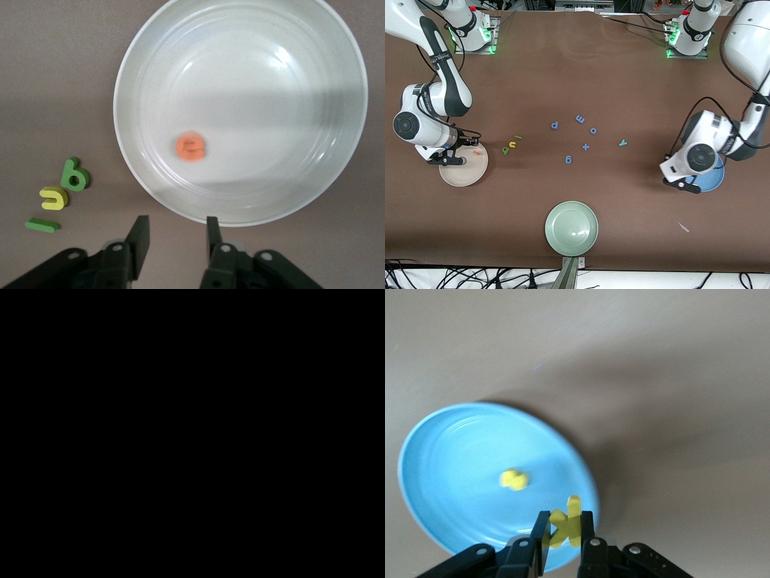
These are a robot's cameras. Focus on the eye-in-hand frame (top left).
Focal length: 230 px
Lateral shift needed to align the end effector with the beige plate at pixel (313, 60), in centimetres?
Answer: right: 10.6 cm
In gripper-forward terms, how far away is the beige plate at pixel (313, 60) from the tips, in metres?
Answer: ~0.033 m
